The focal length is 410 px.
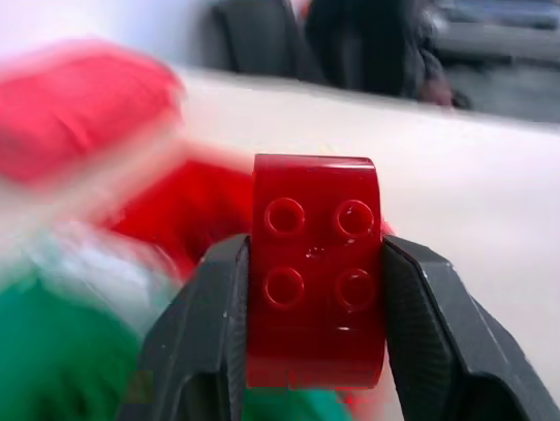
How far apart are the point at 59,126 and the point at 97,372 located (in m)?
0.306

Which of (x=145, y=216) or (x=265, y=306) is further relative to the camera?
(x=145, y=216)

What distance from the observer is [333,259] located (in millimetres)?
93

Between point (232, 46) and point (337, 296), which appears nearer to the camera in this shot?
point (337, 296)

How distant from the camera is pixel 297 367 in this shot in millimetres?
92

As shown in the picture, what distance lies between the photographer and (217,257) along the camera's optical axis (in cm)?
8.5

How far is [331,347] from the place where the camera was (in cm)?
9.0

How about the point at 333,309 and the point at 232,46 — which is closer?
the point at 333,309

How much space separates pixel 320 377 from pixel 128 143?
480 mm

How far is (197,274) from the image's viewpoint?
3.06 inches

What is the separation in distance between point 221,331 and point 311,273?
33 millimetres

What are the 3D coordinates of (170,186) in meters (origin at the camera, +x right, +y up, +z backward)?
(-0.079, 0.017, -0.296)

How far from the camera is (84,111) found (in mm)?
453

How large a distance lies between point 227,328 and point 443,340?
34 millimetres

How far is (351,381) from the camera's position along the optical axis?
3.63 inches

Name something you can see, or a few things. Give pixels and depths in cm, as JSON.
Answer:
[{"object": "red studded block", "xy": [316, 273], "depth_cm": 9.2}]

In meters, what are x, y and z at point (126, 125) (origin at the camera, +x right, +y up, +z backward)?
(-0.182, 0.101, -0.488)

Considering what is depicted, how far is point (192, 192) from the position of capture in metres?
0.307
